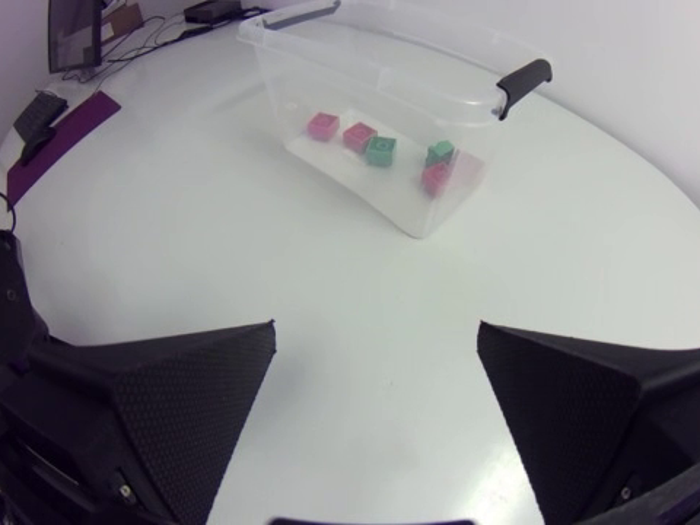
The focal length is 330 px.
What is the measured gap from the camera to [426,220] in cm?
30.7

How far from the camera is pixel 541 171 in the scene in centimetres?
39.4

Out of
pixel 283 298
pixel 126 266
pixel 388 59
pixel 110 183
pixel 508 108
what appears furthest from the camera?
pixel 110 183

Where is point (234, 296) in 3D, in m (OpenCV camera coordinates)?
(-0.112, 0.033, 0.305)

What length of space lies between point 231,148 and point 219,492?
414 mm

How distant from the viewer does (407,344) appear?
0.28 metres

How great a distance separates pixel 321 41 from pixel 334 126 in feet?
0.56

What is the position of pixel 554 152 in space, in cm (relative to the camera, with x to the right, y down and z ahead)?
(31.2, -16.8, 41.9)

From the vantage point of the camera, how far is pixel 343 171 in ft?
1.17

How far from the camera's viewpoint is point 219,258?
328mm

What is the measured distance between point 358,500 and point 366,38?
1.664ft

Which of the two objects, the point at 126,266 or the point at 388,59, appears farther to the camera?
the point at 388,59

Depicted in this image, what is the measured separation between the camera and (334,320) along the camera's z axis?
29.2cm

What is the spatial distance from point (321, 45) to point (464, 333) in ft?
0.89

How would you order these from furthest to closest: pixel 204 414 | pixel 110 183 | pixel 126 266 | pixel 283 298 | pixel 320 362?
pixel 110 183 → pixel 126 266 → pixel 283 298 → pixel 320 362 → pixel 204 414

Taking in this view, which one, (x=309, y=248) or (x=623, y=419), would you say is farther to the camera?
(x=309, y=248)

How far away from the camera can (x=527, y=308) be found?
0.29 meters

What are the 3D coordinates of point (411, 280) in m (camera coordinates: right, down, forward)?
(0.059, 0.018, 0.311)

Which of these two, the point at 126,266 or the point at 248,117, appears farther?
the point at 248,117

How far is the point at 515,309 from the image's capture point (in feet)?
0.95

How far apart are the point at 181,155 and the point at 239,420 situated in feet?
1.49

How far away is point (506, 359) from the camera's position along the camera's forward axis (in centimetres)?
8.1

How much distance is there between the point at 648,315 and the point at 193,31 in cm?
126.0
